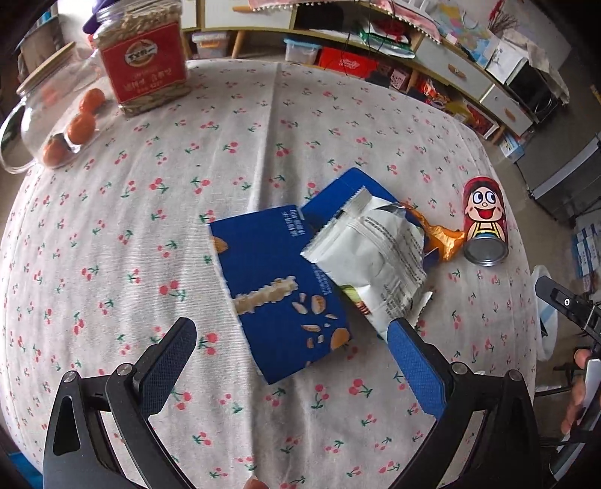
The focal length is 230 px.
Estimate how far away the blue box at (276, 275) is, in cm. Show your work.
Actual size ≈ 8.5 cm
Opposite edges: (253, 212), (309, 362)
Apparent size = √((309 − 253)² + (362 − 212)²) = 160 px
Distance = focal length × actual size / apparent size = 230 × 8.5 / 160 = 12.2 cm
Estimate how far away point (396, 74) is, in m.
0.777
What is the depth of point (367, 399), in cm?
12.7
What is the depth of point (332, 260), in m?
0.121
